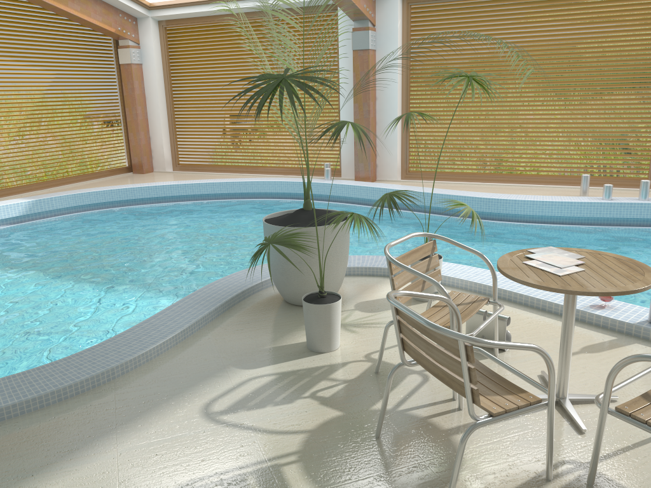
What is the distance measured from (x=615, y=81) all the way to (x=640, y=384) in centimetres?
694

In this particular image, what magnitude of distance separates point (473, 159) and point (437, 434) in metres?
15.3

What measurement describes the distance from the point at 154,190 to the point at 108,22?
349 centimetres

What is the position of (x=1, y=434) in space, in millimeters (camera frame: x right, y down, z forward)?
(-1570, 926, 2733)

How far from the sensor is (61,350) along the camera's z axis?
13.9 ft

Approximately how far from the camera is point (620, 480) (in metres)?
2.30

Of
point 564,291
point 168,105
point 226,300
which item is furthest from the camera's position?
point 168,105

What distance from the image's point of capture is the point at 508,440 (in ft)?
8.46

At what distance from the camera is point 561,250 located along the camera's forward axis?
9.69 feet

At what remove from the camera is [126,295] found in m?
5.34

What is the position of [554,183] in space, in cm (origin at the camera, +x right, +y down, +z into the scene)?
(366, -96, 900)

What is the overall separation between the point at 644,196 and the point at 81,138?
46.2 ft

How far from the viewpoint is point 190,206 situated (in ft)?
31.1

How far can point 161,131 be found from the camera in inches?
458

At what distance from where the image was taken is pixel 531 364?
10.7ft

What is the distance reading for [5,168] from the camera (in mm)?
15184

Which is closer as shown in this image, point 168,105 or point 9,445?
point 9,445

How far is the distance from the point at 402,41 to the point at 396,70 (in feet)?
1.71

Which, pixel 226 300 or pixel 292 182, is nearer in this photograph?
pixel 226 300

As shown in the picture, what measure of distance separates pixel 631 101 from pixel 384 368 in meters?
15.6

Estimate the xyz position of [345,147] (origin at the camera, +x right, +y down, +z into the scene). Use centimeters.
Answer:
(36, -173, 1005)

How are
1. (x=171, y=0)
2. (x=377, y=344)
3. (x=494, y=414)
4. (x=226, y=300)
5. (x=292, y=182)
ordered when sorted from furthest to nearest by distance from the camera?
1. (x=171, y=0)
2. (x=292, y=182)
3. (x=226, y=300)
4. (x=377, y=344)
5. (x=494, y=414)

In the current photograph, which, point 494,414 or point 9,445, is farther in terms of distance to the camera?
point 9,445
